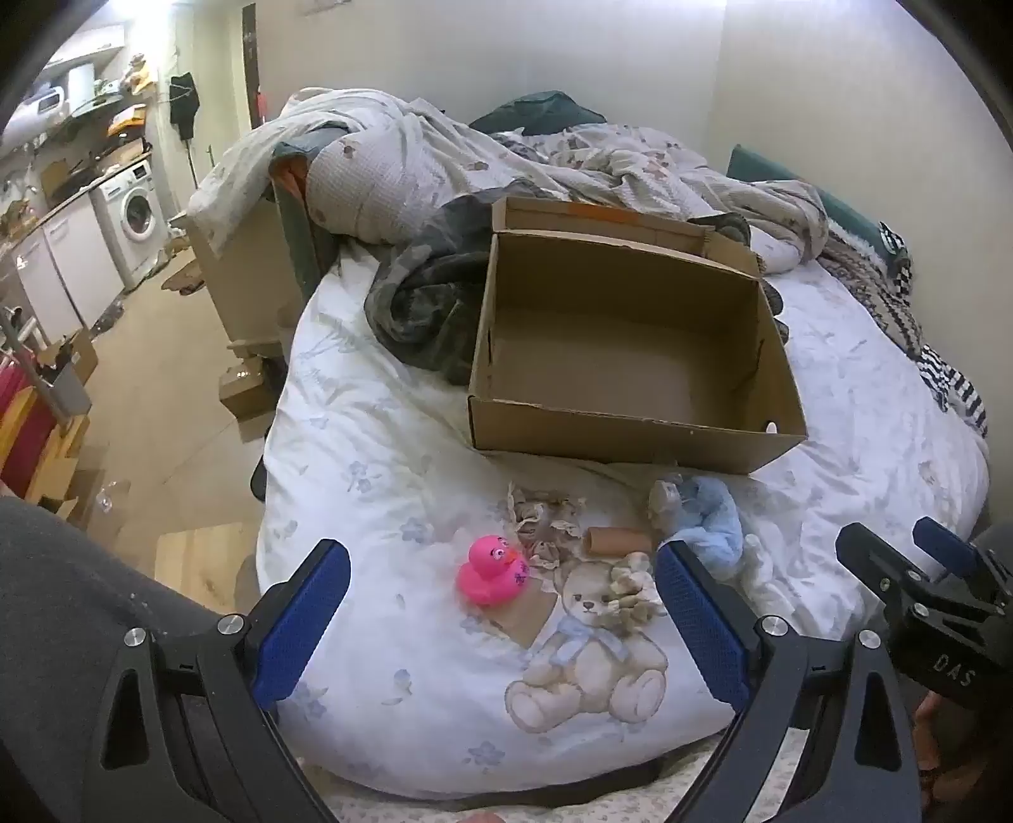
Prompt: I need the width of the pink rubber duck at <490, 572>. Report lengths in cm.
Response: Just about 4.1 cm.

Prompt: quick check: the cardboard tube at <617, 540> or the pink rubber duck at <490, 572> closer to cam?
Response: The closer one is the pink rubber duck.

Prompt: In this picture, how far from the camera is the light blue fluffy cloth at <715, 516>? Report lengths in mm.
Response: It's about 260 mm away.

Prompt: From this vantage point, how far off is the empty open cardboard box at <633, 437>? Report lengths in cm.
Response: Somewhere near 28.2 cm.

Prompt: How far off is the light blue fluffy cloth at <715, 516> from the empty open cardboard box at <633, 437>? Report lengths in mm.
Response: ~90 mm

